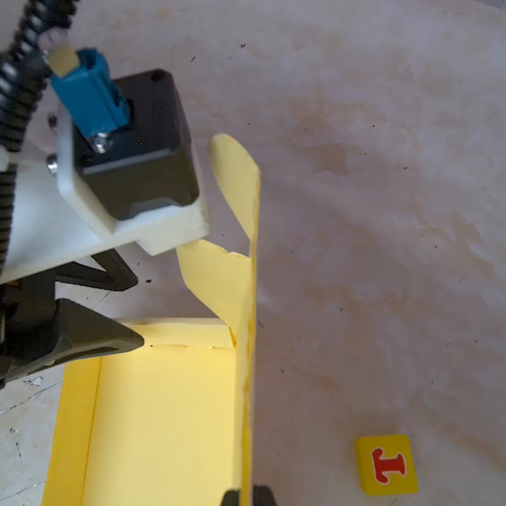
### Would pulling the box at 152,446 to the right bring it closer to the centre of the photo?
yes

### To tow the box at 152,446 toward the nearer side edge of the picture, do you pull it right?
no

